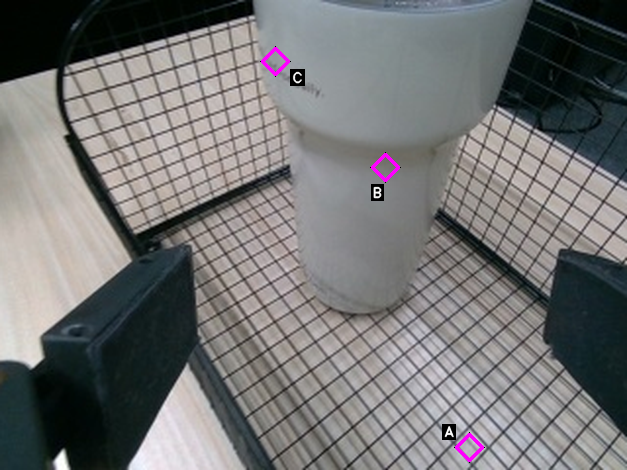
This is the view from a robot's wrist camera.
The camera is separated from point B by 17 cm.
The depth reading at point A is 22 cm.
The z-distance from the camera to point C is 15 cm.
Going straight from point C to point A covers 21 cm.
